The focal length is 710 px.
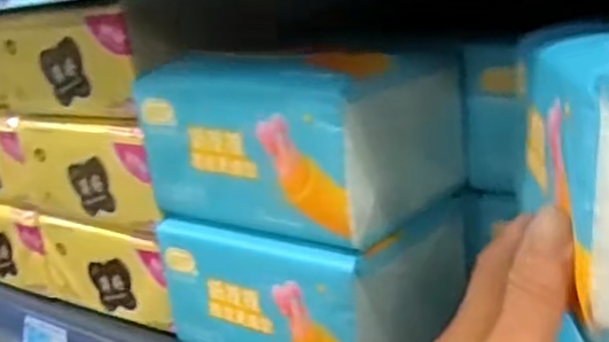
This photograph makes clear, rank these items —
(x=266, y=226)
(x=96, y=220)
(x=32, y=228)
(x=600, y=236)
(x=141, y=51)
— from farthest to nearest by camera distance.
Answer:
(x=32, y=228), (x=96, y=220), (x=141, y=51), (x=266, y=226), (x=600, y=236)

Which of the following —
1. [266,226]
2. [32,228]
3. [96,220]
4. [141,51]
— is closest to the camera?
[266,226]

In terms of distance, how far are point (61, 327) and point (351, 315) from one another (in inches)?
15.47

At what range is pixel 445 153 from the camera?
553mm

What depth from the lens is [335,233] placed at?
477 mm

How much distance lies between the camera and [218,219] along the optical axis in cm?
55.4

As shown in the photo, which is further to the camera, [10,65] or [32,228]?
[32,228]

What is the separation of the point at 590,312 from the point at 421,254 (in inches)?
11.19

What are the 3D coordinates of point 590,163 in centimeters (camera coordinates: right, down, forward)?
(9.8, -0.3, 24.1)

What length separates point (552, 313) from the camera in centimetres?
25.9

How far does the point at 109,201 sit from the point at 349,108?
0.971 ft

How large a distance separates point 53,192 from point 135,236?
12.7cm

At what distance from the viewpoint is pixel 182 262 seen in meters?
0.596

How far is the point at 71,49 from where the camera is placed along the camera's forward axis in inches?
24.50

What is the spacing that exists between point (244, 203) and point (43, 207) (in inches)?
12.15

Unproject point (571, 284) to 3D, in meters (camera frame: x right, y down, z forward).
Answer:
(0.099, 0.042, 0.259)

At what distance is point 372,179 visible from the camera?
0.481 meters

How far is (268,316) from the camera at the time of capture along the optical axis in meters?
0.541

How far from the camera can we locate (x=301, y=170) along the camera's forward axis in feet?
1.582

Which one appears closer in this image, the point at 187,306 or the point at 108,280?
the point at 187,306

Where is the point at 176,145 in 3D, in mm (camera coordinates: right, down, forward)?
(-101, -20, 565)

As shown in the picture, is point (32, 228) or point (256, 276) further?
point (32, 228)

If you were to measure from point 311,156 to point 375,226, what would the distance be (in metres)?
0.068
